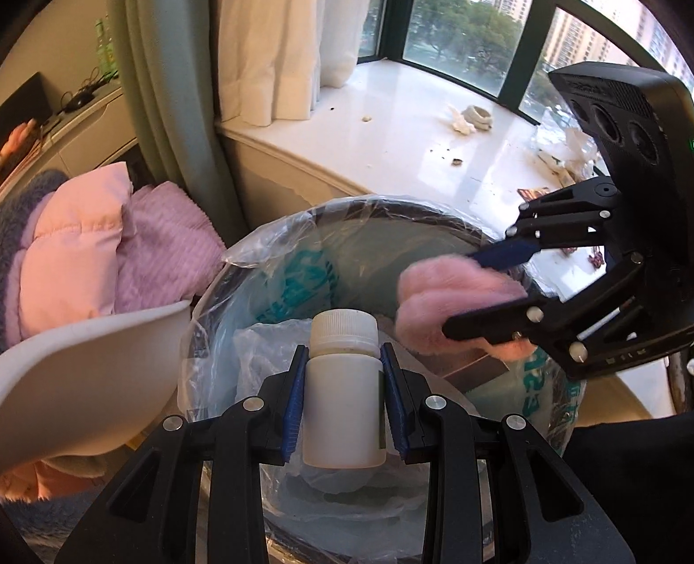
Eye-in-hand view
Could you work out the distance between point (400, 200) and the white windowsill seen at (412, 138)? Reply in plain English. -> Best guess: 337 millimeters.
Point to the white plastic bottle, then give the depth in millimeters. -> (344, 390), 91 millimeters
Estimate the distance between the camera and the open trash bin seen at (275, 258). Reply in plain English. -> Close to 168 millimeters.
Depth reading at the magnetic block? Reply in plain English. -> I can't see the magnetic block here.
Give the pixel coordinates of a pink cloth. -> (439, 297)
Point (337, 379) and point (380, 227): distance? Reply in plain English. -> Roughly 135 millimeters in a straight line.
